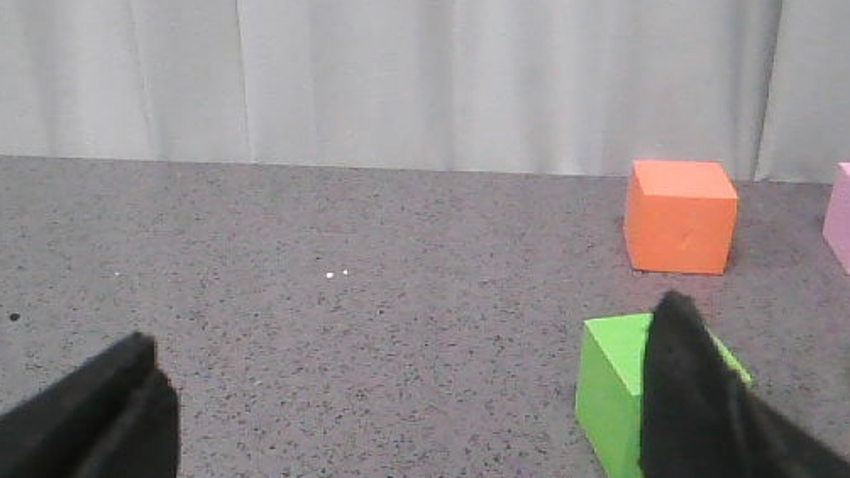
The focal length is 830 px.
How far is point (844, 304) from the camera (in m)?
0.551
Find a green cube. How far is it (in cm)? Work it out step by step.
Pixel: (612, 358)
Opposite edges: (609, 474), (615, 317)
Apparent size = sqrt((615 - 609)**2 + (474 - 317)**2) = 157 px
Actual size ~ 7.8 cm
Depth = focal length * actual size / apparent size = 830 * 7.8 / 157 = 41.2 cm
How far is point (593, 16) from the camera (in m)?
0.673
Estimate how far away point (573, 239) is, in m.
0.630
